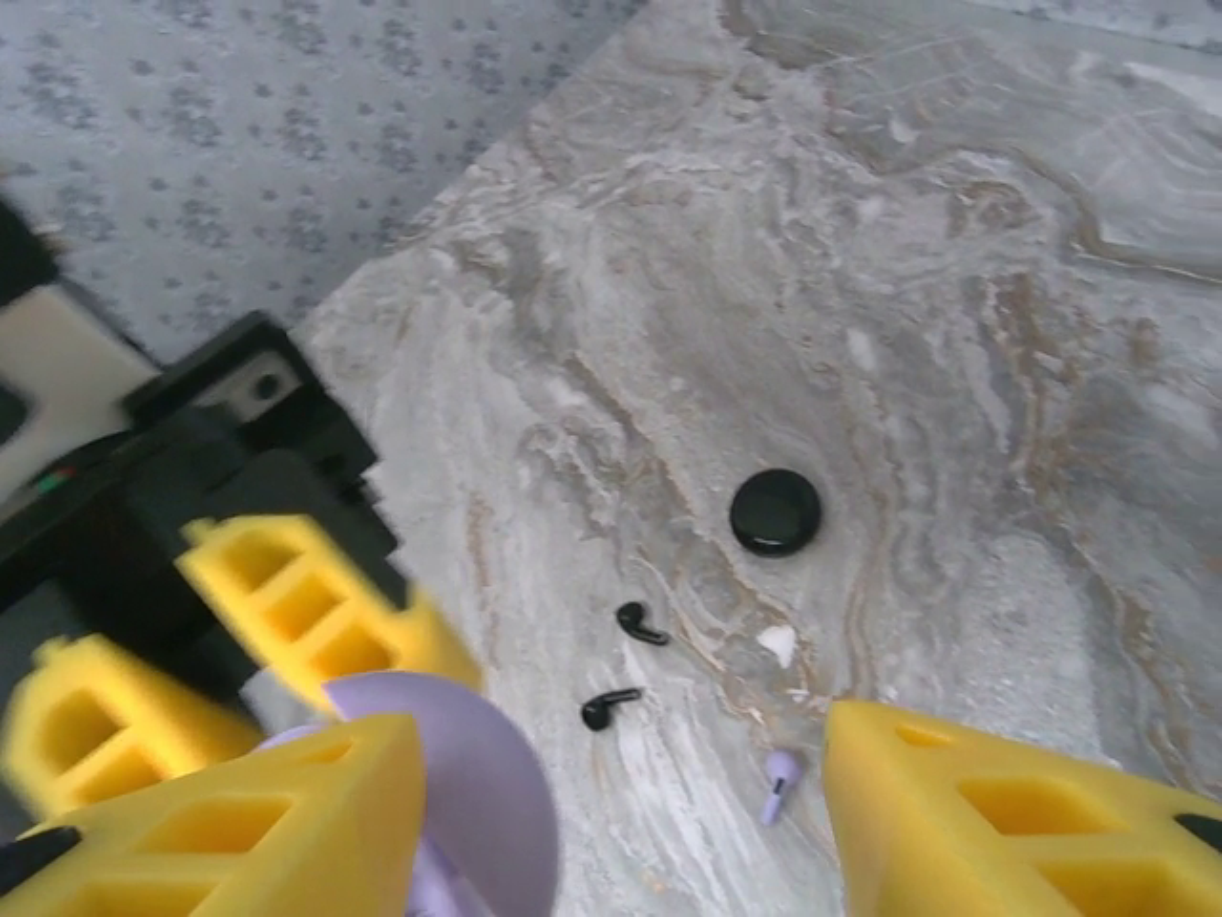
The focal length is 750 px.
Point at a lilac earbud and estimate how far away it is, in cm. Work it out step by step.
Position in the image: (783, 765)
Endpoints: (778, 814), (785, 751)
Apparent size = √((785 − 778)² + (814 − 751)²) = 63 px
Real size ≈ 2.8 cm
Depth = focal length × real size / apparent size = 750 × 2.8 / 63 = 33.3 cm
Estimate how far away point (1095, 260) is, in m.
0.404
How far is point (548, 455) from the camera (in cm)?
49.1
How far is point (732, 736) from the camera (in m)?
0.362
